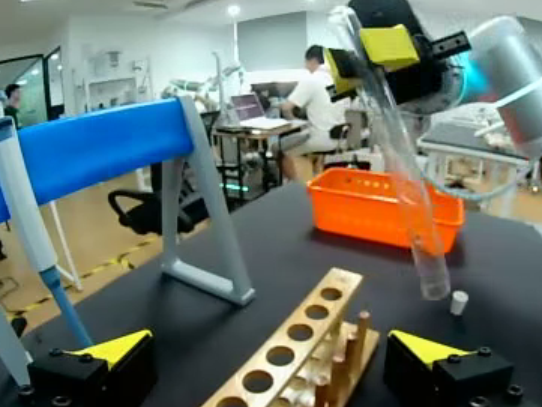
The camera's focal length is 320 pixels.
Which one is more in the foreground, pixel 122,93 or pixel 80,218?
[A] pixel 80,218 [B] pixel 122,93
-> [A] pixel 80,218
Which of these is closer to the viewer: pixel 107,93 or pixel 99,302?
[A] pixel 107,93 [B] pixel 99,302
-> [B] pixel 99,302
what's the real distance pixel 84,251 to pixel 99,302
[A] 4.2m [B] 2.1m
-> [B] 2.1m
